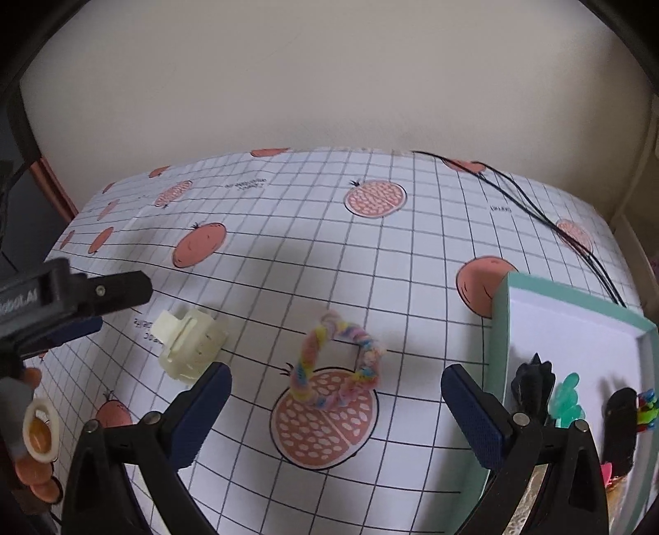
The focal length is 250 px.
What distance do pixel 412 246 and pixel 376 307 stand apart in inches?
2.69

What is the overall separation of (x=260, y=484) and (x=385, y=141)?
0.44m

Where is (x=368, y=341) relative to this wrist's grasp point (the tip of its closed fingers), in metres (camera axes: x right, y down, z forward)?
(0.020, -0.005, 0.024)

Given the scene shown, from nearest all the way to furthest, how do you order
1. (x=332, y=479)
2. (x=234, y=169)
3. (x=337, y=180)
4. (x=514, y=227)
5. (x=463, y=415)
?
(x=463, y=415) → (x=332, y=479) → (x=514, y=227) → (x=337, y=180) → (x=234, y=169)

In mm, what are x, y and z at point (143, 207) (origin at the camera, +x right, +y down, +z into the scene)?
(-331, -144, 330)

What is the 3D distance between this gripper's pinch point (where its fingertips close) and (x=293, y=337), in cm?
5.5

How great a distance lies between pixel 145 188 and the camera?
0.38m

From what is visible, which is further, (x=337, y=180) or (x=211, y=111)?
(x=211, y=111)

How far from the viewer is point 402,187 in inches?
10.24

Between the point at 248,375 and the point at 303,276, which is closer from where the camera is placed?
the point at 248,375

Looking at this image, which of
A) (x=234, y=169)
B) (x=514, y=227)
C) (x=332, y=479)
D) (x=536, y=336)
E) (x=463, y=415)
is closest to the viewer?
(x=463, y=415)

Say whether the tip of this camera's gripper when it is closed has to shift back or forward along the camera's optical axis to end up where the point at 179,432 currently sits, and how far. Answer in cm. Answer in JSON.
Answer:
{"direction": "back", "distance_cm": 7.0}

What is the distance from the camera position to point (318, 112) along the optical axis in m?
0.33

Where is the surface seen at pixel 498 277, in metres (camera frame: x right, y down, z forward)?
(0.140, -0.011, 0.182)

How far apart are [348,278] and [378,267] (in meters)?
0.03

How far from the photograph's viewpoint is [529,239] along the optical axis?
0.20 meters

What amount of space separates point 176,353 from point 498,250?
27.7 cm

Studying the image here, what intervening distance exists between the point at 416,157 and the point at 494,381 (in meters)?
0.30

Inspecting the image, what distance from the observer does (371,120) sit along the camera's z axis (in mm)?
319

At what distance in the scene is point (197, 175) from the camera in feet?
1.15

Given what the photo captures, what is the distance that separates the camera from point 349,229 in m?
0.23

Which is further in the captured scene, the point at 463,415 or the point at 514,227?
the point at 514,227

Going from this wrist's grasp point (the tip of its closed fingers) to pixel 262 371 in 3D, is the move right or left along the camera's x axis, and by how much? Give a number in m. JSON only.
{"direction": "left", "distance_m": 0.050}

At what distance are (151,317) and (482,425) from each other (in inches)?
10.36

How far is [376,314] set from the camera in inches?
7.03

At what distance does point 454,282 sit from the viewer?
0.610 ft

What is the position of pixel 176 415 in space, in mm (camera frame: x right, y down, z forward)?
(-51, 41, 63)
